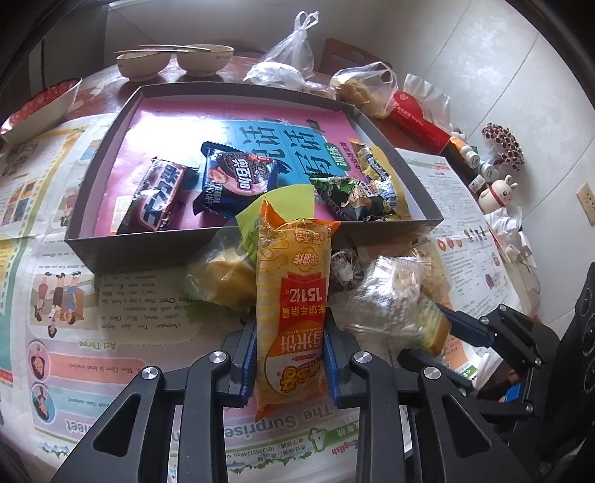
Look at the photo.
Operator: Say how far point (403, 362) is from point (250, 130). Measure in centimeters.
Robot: 25.0
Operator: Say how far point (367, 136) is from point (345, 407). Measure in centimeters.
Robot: 31.3
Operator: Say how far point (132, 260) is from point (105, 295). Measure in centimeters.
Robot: 3.2
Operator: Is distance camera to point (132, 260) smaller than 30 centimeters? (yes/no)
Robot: yes
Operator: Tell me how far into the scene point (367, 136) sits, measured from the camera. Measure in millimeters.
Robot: 276
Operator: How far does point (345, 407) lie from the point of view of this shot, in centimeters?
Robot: 6.5
